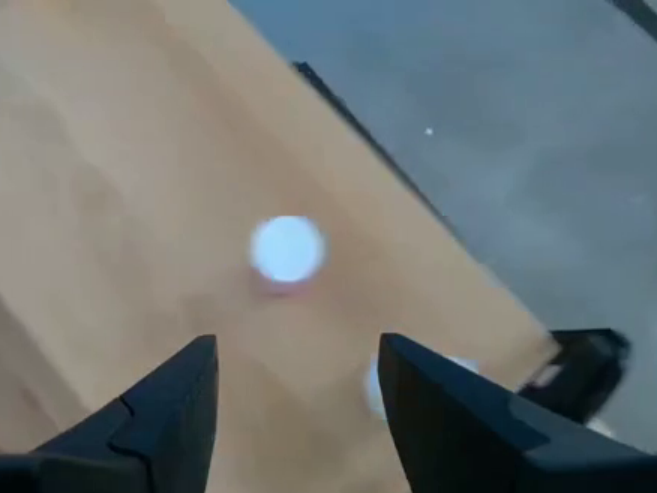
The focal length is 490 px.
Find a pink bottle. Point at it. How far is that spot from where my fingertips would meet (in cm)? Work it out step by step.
Where the fingertips would meet: pixel (308, 353), depth ≈ 10.9 cm
Pink bottle: pixel (287, 250), depth ≈ 18.6 cm
Ahead = object depth - fingertip depth = 18.6 - 10.9 = 7.7 cm
Right of the fingertips ≈ -0.1 cm
Down from the fingertips ≈ -2.6 cm
Total distance = √(ahead² + right² + down²) = √(7.7² + (-0.1)² + (-2.6)²) = 8.1 cm
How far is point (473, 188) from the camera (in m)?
1.272
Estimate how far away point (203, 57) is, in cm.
26.6
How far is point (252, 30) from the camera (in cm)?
26.8
